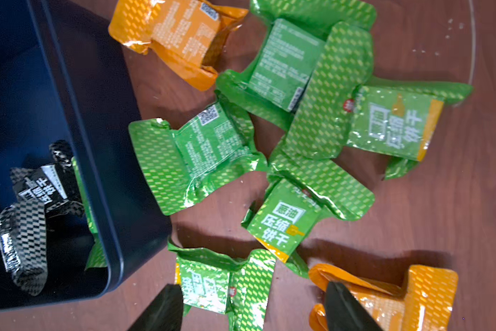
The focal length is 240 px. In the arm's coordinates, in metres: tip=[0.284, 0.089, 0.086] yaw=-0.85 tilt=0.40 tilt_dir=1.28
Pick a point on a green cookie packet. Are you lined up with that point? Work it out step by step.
Green cookie packet: at (300, 10)
Going straight down, the gripper lands at: (279, 240)
Gap right in the image: about 0.010 m
Gap up in the image: about 0.123 m
Image right, in the arm's axes = (cos(yaw), sin(yaw)) = (cos(-0.85), sin(-0.85)) = (0.660, -0.751)
Image up, in the arm's axes = (-sin(yaw), cos(yaw)) = (0.751, 0.660)
Move = gap right * image right + gap up * image up = 0.010 * (0.660, -0.751) + 0.123 * (0.751, 0.660) = (0.099, 0.074) m
Target = tip + move = (0.284, 0.089) + (0.099, 0.074) = (0.383, 0.163) m
Distance to move = sqrt(0.099^2 + 0.074^2) = 0.124 m
Lined up (within 0.02 m)? 0.124 >= 0.02, so no
